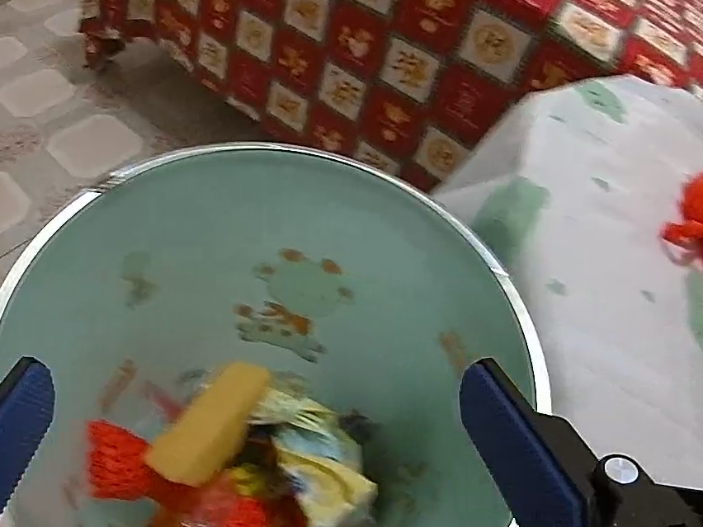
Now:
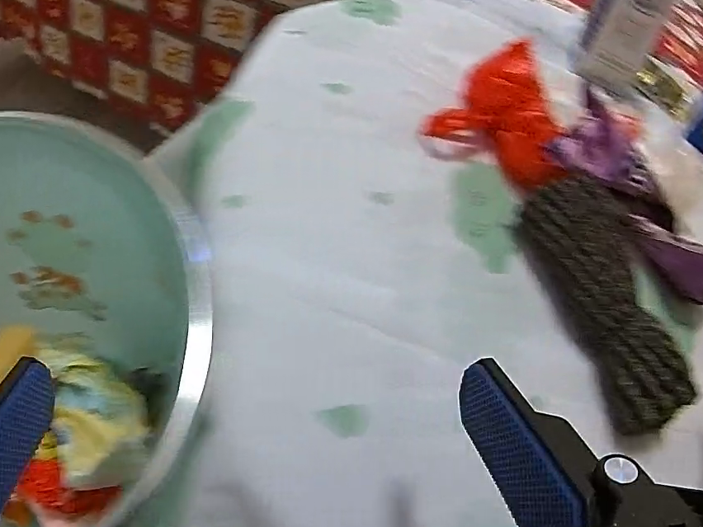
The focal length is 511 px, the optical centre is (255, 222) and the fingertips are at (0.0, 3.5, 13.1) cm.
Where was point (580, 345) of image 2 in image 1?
out of view
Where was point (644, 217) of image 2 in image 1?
out of view
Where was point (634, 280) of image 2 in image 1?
out of view
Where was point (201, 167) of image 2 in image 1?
[516, 247]
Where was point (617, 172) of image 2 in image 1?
out of view
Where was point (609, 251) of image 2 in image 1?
out of view
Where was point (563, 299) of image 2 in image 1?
out of view
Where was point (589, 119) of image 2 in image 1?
out of view
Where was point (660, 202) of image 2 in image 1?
out of view
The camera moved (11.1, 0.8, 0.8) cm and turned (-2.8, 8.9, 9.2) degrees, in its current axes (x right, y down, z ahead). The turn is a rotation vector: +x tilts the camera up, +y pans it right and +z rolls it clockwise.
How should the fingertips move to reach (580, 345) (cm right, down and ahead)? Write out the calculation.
Match in image 1: out of view, so can't triangulate
Estimated depth ≈ 18.4 cm
Right of the camera ≈ 14.1 cm
Down from the camera ≈ 5.3 cm
From the fingertips = (right, down, depth) - fingertips = (14.1, 5.3, 18.4) - (0.0, 3.5, 13.1) = (14.1, 1.8, 5.3) cm
Between the fingers? no
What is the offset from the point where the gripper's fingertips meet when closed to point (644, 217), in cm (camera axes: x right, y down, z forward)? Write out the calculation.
Match in image 1: out of view, so can't triangulate
Estimated depth ≈ 21.3 cm
Right of the camera ≈ 20.6 cm
Down from the camera ≈ -0.3 cm
From the fingertips = (right, down, depth) - fingertips = (20.6, -0.3, 21.3) - (0.0, 3.5, 13.1) = (20.6, -3.8, 8.2) cm
Between the fingers? no
